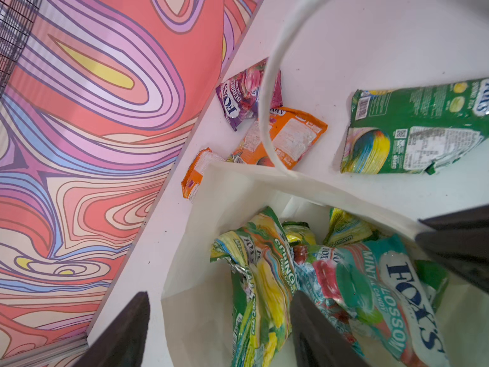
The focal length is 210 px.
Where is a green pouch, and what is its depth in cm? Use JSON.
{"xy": [414, 129], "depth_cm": 27.9}
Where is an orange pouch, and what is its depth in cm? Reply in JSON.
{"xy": [198, 165], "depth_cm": 47.9}
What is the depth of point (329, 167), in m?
0.366
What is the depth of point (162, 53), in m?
0.465
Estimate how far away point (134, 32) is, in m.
0.416
